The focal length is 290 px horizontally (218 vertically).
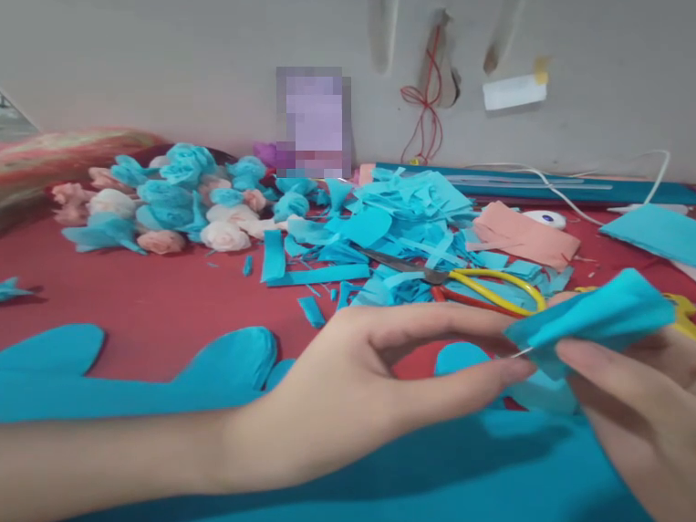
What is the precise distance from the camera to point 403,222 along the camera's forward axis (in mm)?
320

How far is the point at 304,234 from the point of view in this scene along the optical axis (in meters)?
0.319

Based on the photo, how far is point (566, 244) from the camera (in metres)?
0.283

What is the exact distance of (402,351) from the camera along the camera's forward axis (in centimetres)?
14.3

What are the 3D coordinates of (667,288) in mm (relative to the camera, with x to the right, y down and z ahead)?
(337, 39, 238)

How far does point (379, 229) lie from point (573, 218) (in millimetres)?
280

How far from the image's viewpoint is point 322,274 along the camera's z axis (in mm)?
284

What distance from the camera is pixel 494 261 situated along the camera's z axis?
28.1 centimetres

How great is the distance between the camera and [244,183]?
13.55 inches

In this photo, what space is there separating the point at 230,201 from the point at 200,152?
0.288 feet

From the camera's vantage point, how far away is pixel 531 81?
30.9 centimetres

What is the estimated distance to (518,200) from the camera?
0.371 metres

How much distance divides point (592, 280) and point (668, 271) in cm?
10.2

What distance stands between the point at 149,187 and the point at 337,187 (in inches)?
6.93

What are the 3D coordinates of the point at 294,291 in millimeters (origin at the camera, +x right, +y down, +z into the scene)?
(-45, 36, 276)

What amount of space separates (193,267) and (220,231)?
0.050 metres

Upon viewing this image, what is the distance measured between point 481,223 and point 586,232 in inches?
5.91

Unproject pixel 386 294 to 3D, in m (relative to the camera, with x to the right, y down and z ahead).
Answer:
(0.035, 0.039, 0.248)
